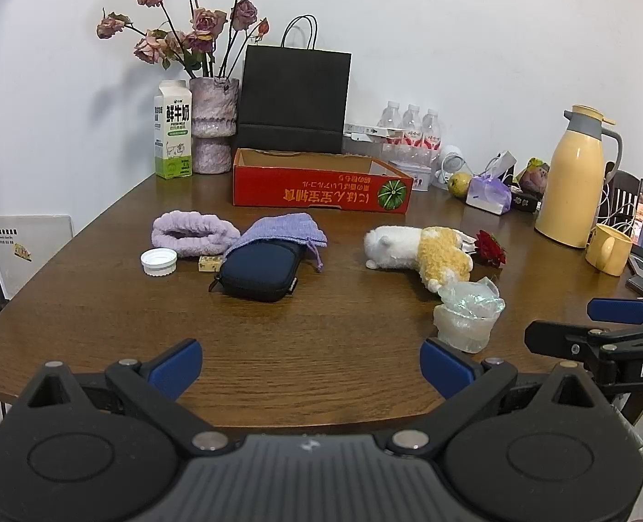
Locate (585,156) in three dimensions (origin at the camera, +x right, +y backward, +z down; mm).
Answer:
(562, -539, -217)

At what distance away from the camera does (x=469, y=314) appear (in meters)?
0.258

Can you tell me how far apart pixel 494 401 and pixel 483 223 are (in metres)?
0.678

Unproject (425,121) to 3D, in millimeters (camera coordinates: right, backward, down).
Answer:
(302, -895, -401)

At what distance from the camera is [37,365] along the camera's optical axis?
191mm

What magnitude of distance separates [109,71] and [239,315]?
2.863ft

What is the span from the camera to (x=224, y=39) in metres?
0.733

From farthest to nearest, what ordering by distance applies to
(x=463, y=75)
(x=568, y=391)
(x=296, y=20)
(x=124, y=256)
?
(x=463, y=75) → (x=296, y=20) → (x=124, y=256) → (x=568, y=391)

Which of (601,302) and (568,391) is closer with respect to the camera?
(568,391)

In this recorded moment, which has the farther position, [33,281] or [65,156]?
[65,156]

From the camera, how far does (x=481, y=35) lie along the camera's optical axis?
0.803 metres

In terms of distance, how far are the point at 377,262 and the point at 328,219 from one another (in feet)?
0.584

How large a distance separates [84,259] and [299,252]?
269mm

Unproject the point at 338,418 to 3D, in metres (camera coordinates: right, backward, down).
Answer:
(0.012, -0.209, 0.104)

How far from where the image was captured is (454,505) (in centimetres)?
4.1

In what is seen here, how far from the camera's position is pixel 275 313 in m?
0.308

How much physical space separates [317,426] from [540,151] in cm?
122.8

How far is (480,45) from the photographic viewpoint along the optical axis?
0.820 metres

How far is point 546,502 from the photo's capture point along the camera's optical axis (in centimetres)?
3.6

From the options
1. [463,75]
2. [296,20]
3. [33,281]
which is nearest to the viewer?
[33,281]

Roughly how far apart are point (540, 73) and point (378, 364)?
1.191m

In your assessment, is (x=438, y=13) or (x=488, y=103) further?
(x=488, y=103)

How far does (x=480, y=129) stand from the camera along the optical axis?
0.944m
